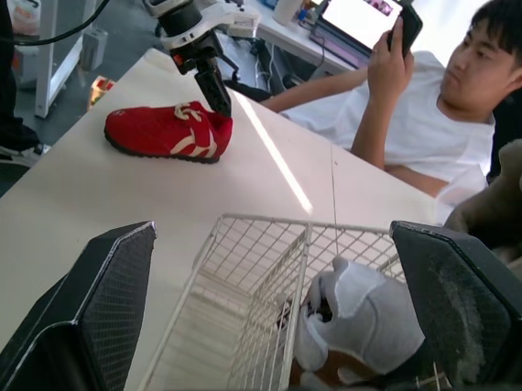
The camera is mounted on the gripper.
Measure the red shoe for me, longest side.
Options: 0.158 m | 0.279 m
0.158 m
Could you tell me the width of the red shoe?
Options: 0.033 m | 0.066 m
0.066 m
